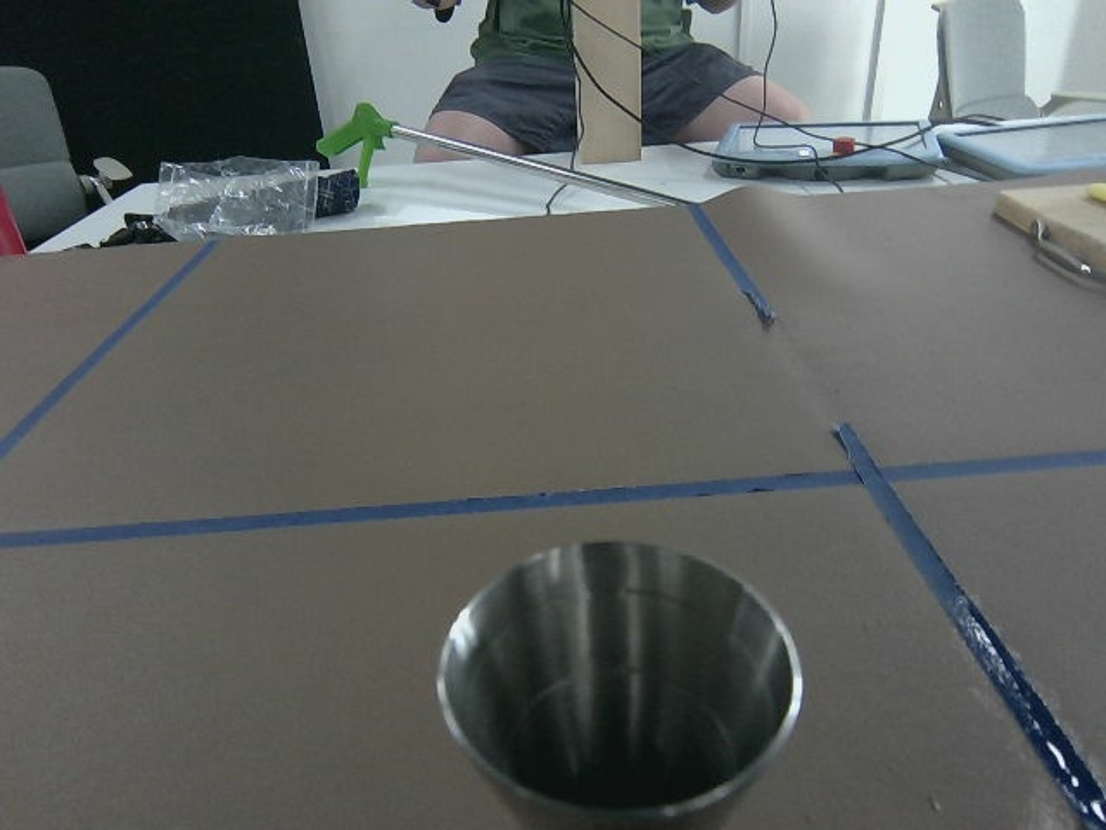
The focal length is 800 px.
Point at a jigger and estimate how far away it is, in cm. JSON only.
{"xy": [619, 683], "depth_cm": 14.9}
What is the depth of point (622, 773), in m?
0.158
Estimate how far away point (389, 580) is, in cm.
29.7
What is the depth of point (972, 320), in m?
0.449
